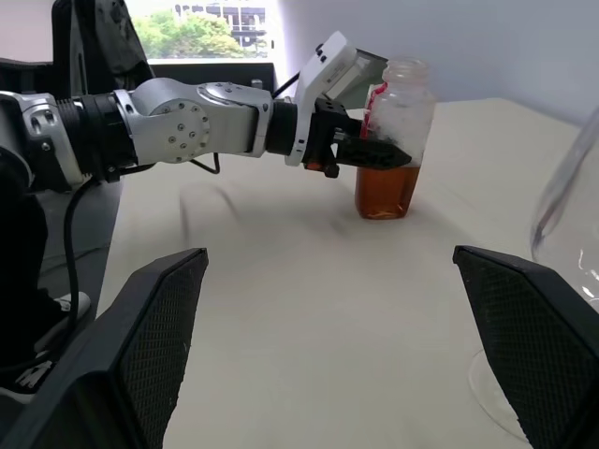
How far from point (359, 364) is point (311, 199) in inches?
8.78

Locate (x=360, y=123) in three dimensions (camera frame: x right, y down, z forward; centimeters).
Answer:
(6.6, -9.8, 36.1)

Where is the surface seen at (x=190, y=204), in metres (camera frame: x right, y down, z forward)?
(-0.115, -0.022, 0.414)

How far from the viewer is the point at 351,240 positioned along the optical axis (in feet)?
1.18

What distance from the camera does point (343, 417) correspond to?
0.21 m

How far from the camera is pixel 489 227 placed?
0.38 meters

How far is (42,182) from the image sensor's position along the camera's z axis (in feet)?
0.94

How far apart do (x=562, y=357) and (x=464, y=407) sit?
0.19 meters

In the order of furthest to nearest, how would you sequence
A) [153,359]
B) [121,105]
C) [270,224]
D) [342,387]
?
[270,224] → [121,105] → [342,387] → [153,359]

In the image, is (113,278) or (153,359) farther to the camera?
(113,278)

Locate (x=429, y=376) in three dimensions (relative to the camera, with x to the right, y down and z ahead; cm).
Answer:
(8.7, 9.8, 23.5)

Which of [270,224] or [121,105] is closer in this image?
[121,105]

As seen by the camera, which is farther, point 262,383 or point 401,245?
point 401,245

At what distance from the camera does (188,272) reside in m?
0.09

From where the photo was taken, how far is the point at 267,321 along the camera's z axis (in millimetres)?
271

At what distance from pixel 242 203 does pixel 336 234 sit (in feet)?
0.38

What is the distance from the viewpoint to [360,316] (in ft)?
0.91

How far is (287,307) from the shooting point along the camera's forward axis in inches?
11.19

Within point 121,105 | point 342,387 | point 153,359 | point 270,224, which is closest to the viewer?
point 153,359

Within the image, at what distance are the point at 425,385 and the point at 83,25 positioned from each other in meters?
1.16

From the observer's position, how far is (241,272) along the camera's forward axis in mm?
315

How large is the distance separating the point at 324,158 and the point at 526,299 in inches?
11.90

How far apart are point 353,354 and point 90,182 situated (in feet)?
0.84
